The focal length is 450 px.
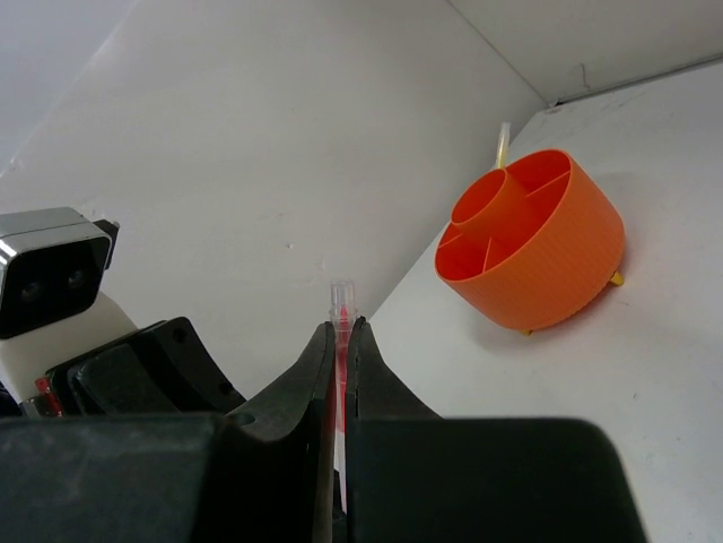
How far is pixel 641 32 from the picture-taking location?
1.674ft

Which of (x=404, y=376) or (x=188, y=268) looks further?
(x=188, y=268)

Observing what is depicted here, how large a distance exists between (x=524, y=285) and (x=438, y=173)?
42.9cm

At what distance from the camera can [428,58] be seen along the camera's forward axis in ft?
2.301

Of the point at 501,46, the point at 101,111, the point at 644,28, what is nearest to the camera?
the point at 644,28

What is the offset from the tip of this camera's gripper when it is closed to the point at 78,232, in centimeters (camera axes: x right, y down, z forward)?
(-10.6, -3.6, 2.3)

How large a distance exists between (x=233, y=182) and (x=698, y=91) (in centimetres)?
58.1

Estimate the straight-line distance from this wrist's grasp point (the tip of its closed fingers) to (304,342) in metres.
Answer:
0.604

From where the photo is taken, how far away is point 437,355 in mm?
501

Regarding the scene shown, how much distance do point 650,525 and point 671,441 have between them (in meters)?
0.048

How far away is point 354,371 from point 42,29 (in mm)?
753

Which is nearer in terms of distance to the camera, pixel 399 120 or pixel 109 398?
pixel 109 398

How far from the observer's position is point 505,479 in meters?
0.031

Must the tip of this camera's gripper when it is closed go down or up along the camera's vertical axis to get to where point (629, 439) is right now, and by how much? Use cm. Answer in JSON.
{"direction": "down", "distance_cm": 8.3}

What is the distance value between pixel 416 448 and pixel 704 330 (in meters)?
0.328

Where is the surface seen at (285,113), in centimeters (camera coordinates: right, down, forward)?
(-11.9, -24.3, 67.3)

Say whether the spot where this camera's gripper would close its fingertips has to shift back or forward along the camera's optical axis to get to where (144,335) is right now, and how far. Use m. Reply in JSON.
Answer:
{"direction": "forward", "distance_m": 0.043}

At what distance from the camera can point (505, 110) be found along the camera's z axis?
0.738 metres

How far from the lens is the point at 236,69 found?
65.0 centimetres

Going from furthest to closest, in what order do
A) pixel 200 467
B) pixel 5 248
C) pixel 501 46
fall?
pixel 501 46
pixel 5 248
pixel 200 467

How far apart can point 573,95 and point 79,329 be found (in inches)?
28.73

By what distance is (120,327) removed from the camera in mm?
203

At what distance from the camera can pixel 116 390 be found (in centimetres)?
16.6

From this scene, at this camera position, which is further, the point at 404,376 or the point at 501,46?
the point at 501,46

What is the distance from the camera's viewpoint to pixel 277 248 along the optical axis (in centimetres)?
70.5

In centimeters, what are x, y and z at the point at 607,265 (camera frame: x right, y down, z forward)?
(18.8, -0.7, 34.2)

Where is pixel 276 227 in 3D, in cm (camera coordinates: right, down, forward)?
(-13.7, -7.3, 69.9)
